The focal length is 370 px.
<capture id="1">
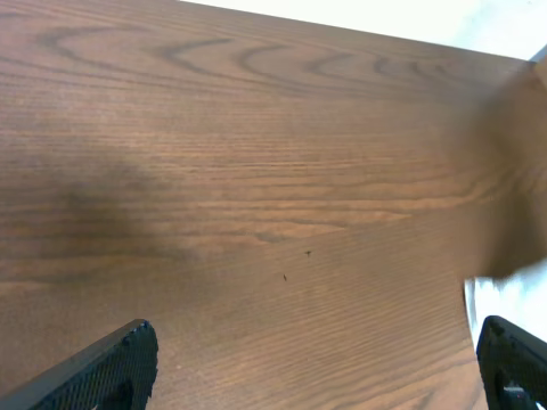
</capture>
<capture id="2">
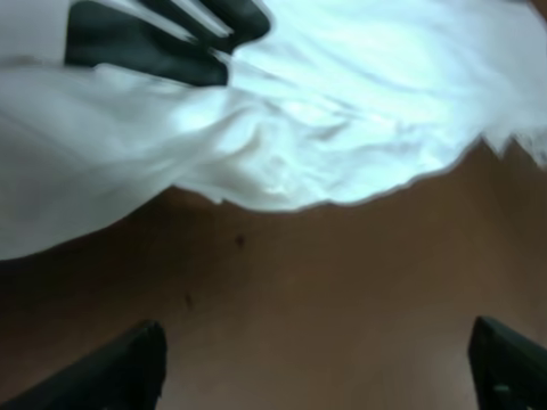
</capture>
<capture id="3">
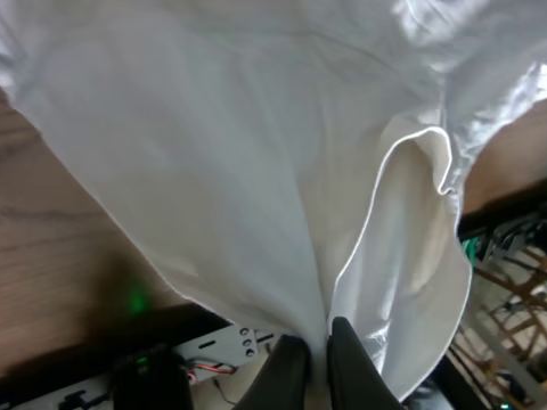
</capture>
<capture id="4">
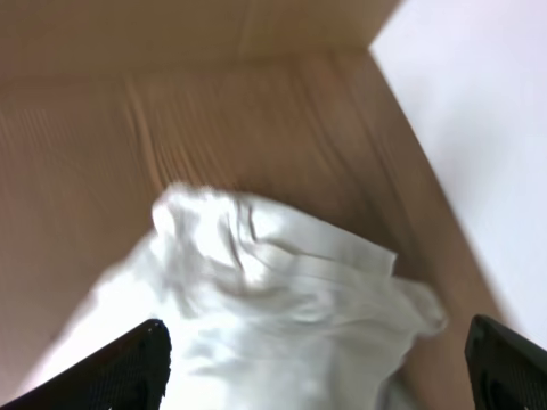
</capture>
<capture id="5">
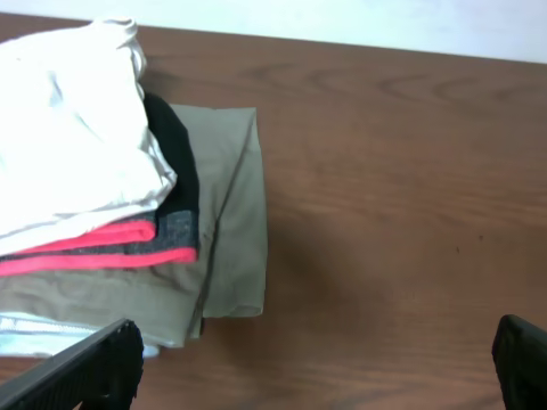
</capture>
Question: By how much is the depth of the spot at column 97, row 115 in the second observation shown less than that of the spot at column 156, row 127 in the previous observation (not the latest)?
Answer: 249 millimeters.

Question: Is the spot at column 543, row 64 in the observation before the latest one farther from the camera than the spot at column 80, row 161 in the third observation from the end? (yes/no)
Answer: Yes.

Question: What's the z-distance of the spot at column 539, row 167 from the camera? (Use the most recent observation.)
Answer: 481 millimeters.

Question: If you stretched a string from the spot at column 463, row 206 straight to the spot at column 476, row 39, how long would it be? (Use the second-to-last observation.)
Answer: 210 millimeters.

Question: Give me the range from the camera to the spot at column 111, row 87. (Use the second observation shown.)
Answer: 174 millimeters.

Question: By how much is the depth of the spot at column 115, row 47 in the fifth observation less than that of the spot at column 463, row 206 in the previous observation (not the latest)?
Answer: 111 millimeters.

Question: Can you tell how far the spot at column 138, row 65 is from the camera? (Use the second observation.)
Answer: 180 millimeters.

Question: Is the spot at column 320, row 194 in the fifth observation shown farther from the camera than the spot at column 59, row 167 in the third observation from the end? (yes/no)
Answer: Yes.

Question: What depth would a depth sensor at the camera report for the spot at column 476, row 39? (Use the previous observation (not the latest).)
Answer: 392 millimeters.

